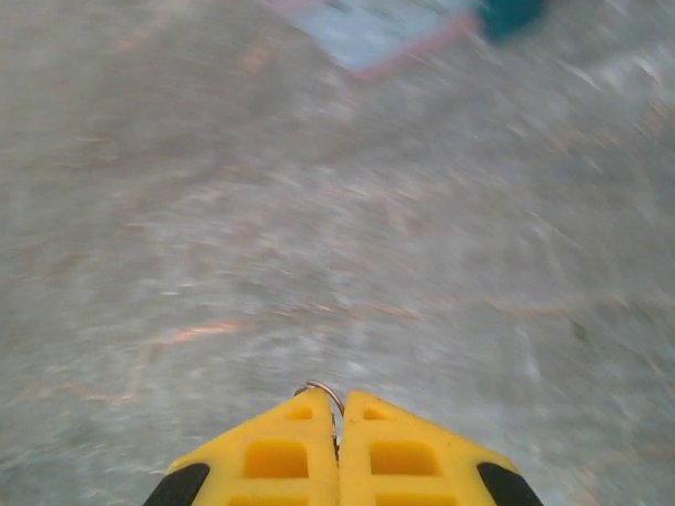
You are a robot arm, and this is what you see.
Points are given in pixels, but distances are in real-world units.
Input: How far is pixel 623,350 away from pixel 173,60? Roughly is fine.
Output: 33 centimetres
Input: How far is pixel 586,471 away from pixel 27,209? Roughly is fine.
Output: 48 centimetres
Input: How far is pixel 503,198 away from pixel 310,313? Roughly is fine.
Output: 11 centimetres
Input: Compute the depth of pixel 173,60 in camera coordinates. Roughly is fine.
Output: 32 centimetres
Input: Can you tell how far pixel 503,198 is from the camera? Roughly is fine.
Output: 18 centimetres
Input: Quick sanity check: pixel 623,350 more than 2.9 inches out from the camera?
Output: Yep
